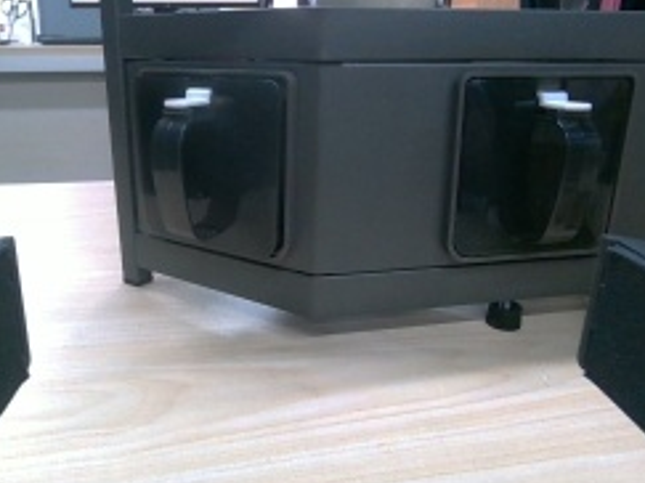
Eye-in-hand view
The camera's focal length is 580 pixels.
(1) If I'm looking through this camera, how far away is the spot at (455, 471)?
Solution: 6.0in
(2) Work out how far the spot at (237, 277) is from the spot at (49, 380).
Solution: 2.9in
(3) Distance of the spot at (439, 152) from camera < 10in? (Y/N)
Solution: Y
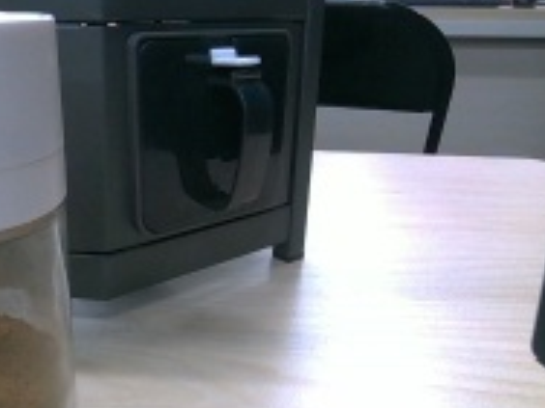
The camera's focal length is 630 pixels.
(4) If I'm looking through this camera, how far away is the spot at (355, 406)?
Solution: 10.2in
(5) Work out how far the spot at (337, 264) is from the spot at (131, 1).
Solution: 8.2in
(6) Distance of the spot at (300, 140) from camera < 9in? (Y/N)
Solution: N
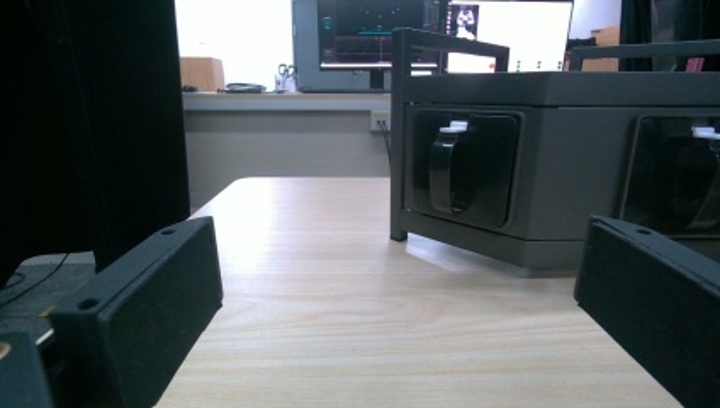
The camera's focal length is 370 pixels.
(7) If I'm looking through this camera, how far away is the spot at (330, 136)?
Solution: 63.8in
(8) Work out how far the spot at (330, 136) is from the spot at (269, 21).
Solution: 94.4in
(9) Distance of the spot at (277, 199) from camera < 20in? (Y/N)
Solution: Y
